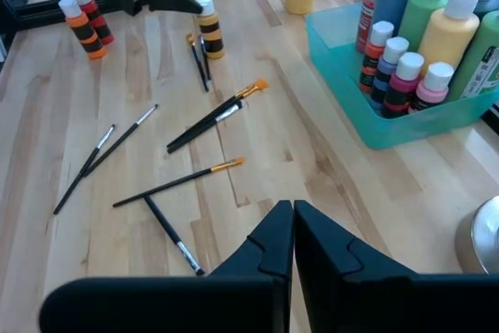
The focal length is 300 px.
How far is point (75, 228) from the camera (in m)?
0.355
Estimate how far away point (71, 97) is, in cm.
49.8
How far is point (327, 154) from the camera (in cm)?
39.6
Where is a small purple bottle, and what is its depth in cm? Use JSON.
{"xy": [397, 44], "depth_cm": 36.2}
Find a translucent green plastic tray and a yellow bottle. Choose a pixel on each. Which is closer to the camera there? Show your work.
Translucent green plastic tray: pixel (332, 23), depth ≈ 49.1 cm
Yellow bottle: pixel (453, 23), depth ≈ 31.6 cm
Comparison: 31.6 < 49.1
Closer to the camera: yellow bottle
